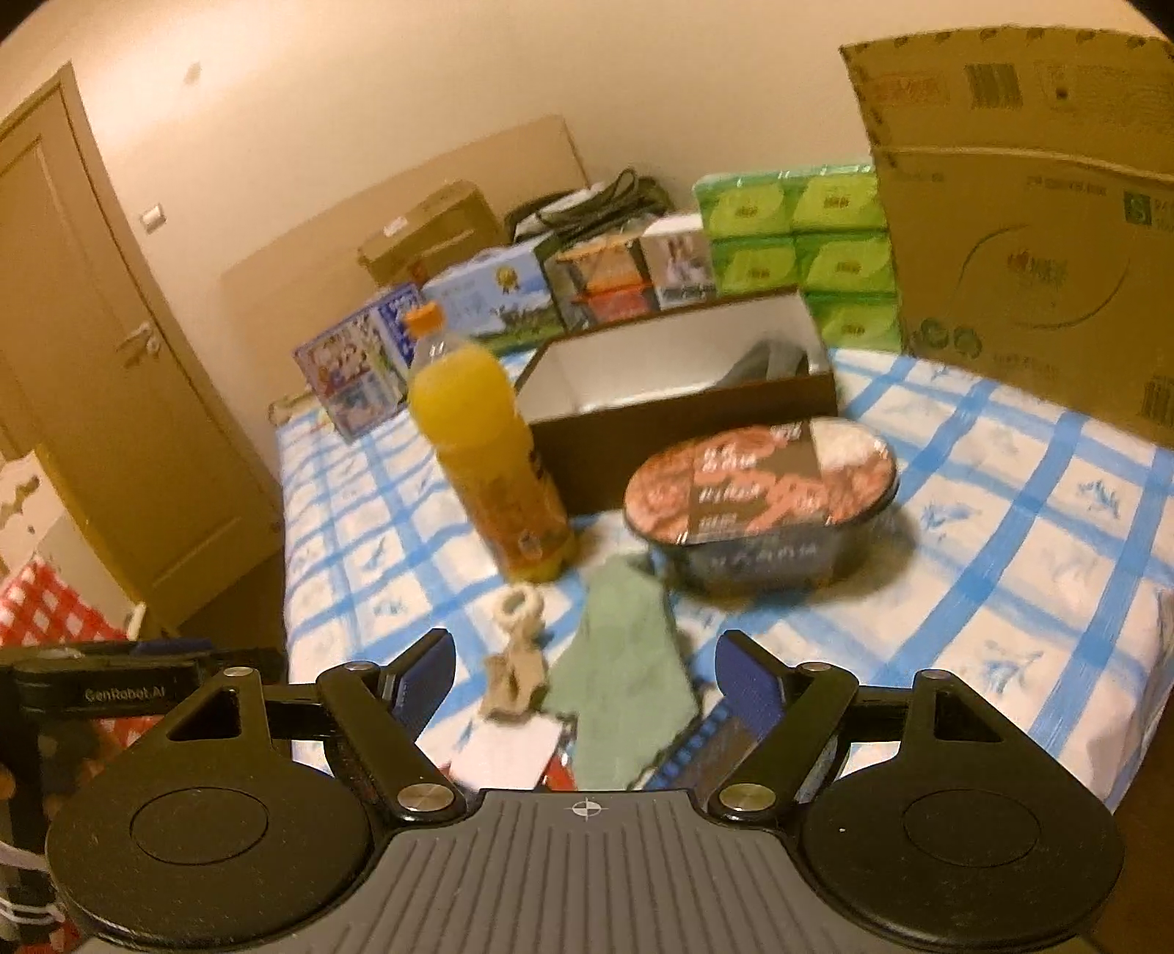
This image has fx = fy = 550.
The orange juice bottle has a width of 80 millimeters.
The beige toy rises 39 millimeters from the tabletop.
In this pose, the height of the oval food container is 85 millimeters.
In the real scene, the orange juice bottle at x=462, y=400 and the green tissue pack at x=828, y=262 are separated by 504 millimeters, point to point.
